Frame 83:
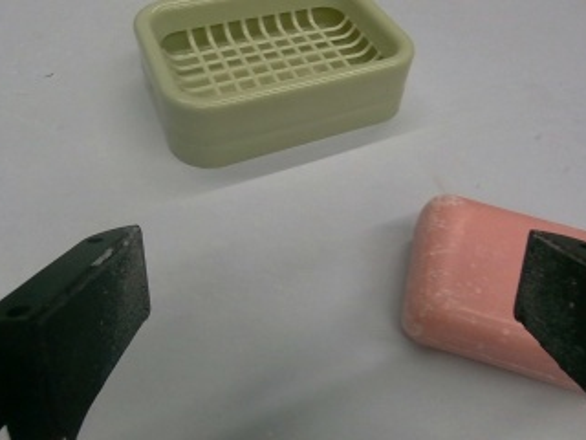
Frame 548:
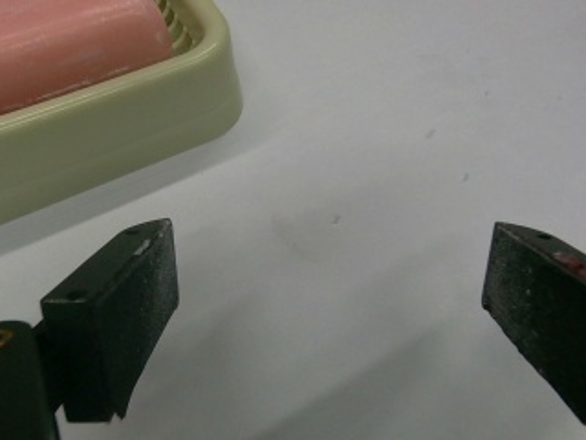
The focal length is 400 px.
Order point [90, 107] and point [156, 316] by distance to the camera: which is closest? point [156, 316]
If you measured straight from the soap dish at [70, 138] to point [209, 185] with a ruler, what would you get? 4 centimeters
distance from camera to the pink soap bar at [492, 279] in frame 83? 13 centimeters
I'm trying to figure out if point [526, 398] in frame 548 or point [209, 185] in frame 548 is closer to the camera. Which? point [526, 398] in frame 548
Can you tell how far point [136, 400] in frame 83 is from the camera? 13 centimeters
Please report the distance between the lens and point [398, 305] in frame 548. 12 centimeters
